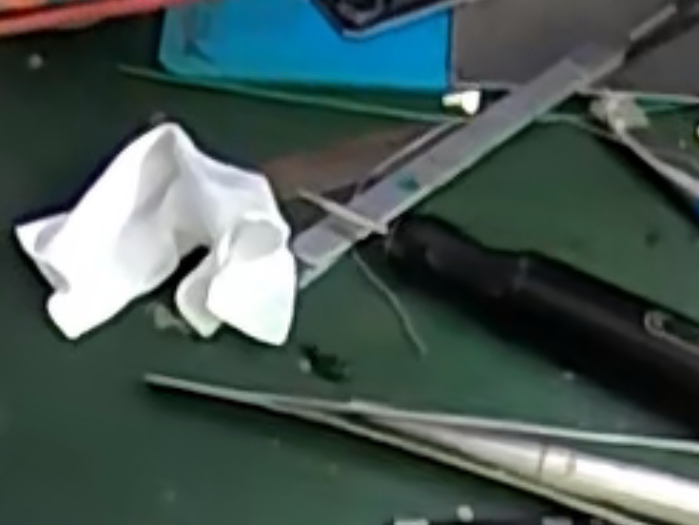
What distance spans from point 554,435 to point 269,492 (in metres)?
0.05

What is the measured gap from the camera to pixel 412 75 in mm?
376

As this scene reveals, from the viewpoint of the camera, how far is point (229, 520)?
0.30 metres

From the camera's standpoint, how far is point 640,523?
11.47 inches

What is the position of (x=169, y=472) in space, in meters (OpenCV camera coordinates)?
(-0.033, 0.039, 0.303)

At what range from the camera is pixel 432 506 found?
299 mm

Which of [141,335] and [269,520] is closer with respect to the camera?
[269,520]

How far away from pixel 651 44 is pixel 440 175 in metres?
0.07

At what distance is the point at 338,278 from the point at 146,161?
4.7 cm

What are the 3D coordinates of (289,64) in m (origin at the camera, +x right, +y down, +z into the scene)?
(-0.014, -0.047, 0.381)

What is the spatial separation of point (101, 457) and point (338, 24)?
0.13m

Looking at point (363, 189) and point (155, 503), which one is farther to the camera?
point (363, 189)

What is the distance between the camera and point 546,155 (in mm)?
363

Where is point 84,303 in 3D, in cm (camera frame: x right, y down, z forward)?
(-5.3, 0.8, 32.9)

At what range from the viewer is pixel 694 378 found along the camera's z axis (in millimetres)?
303

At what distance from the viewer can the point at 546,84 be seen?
37.1cm

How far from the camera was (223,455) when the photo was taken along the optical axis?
1.005ft

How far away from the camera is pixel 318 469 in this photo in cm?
30.5

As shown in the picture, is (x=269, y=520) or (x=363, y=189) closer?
(x=269, y=520)

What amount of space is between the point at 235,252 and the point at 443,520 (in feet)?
0.22
